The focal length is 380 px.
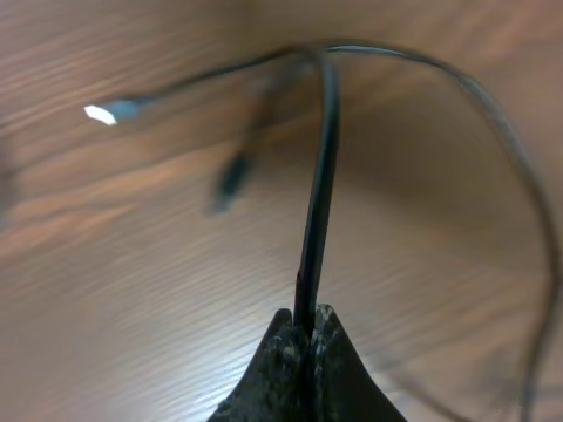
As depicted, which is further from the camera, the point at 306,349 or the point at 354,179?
the point at 354,179

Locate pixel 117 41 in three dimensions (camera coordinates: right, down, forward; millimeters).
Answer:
(-111, -115, 261)

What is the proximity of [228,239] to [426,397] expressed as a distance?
6.43 inches

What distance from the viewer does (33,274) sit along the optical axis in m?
0.247

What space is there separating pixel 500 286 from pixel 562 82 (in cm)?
15.2

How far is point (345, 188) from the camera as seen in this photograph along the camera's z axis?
9.94 inches

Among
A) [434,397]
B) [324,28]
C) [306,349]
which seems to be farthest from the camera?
[324,28]

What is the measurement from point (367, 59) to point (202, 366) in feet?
0.761

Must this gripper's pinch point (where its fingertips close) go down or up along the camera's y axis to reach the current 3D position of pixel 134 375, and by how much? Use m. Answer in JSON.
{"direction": "down", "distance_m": 0.069}

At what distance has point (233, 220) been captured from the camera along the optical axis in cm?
25.0

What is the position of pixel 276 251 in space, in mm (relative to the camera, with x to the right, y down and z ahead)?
(-3, 26, 249)

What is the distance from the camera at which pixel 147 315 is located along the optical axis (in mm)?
245

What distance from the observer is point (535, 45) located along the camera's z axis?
26.2 cm

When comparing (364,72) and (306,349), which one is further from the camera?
(364,72)

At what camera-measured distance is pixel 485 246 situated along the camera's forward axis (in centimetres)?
24.9

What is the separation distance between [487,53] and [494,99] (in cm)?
3.4

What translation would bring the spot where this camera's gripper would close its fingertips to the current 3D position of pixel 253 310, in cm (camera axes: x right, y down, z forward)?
(-2.1, 2.9, 15.0)

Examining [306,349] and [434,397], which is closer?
[306,349]

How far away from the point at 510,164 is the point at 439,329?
0.403ft

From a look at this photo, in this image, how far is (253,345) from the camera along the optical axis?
0.243 metres

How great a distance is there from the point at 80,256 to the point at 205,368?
0.108 meters

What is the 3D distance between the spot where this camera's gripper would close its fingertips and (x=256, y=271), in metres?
0.154

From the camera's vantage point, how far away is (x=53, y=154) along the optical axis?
0.254m

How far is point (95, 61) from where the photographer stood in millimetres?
260

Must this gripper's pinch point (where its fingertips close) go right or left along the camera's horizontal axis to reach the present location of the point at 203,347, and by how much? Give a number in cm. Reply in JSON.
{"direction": "left", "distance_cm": 5.3}

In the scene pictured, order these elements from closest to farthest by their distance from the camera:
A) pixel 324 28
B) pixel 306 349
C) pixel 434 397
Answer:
pixel 306 349 → pixel 434 397 → pixel 324 28

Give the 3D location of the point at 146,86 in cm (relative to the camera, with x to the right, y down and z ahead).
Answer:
(-9.1, -8.4, 25.8)
